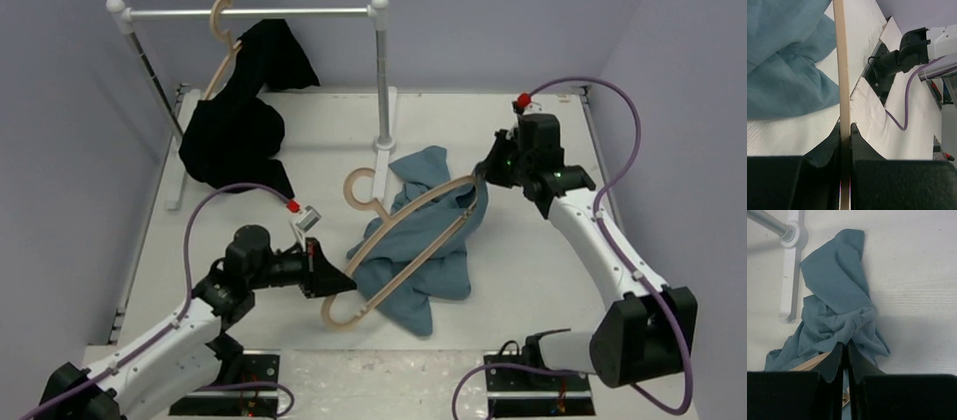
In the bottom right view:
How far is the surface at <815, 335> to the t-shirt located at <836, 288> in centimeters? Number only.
9.2
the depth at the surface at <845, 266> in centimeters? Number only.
32.2
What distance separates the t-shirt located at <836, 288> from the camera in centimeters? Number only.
31.1
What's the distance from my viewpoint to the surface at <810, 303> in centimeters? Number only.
32.7
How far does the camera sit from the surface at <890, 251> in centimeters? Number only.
31.4
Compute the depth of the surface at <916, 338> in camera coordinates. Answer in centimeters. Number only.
30.0
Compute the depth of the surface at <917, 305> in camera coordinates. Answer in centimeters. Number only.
29.9
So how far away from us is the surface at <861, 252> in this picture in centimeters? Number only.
32.7
